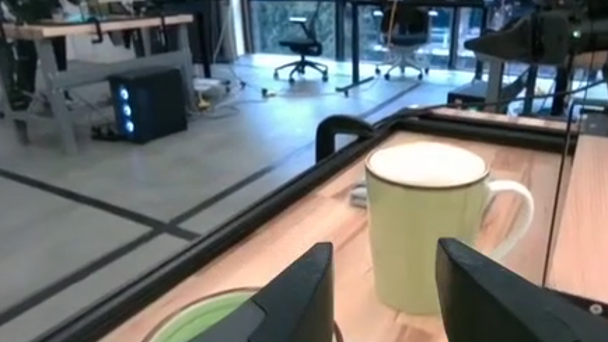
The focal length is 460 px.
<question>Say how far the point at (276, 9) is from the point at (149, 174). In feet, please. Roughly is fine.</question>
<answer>11</answer>
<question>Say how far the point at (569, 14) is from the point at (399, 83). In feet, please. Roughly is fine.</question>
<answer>15</answer>
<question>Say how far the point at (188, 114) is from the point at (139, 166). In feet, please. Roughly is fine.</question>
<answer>4</answer>
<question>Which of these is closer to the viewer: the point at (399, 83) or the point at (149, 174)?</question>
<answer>point at (149, 174)</answer>
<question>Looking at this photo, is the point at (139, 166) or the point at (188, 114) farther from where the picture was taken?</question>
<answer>point at (188, 114)</answer>
